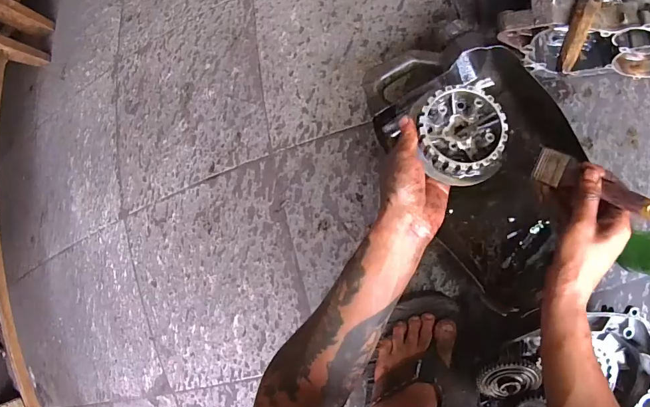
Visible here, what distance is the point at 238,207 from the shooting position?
1.916 ft

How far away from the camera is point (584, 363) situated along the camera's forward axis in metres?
0.269

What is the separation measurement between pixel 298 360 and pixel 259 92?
1.307 feet

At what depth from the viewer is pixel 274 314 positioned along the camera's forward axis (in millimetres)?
560

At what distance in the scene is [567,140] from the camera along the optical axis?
38.1cm

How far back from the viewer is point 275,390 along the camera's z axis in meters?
0.330

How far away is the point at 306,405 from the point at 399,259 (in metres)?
0.155

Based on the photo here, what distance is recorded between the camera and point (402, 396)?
45.0 cm

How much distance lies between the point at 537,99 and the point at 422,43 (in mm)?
190

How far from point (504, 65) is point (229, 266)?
45.7 centimetres

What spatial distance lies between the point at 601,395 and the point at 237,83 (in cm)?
60.6

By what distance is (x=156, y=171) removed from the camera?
2.064 ft

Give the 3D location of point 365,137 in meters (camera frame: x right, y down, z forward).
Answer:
(0.051, -0.086, 0.535)

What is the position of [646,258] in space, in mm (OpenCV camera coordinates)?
(356, 55, 354)

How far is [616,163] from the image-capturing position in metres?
0.443

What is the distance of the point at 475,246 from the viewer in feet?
1.627

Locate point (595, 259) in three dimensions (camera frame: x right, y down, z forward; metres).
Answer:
(0.224, 0.044, 0.286)
